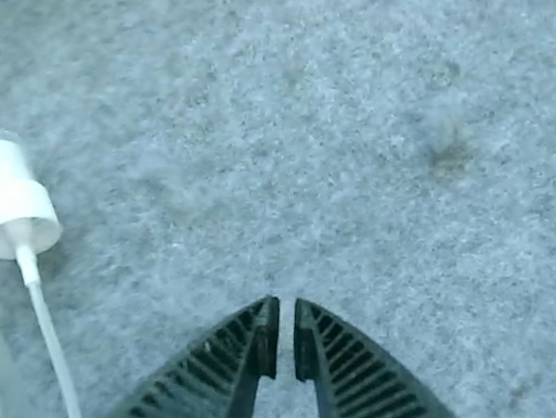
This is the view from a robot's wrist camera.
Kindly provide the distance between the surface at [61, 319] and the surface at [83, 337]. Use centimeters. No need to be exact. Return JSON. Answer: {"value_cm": 1}
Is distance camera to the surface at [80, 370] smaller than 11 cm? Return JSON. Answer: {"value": false}
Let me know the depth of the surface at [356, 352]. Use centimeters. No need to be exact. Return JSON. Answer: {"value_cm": 10}
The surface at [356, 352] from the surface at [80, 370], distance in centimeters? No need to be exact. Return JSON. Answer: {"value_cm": 9}
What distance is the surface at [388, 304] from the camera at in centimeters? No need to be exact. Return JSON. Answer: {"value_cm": 15}
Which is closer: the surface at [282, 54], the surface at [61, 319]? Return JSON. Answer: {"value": "surface at [61, 319]"}
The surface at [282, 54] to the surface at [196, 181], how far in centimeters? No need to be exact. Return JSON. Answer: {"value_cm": 6}
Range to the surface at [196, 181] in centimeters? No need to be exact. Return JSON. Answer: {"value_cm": 18}
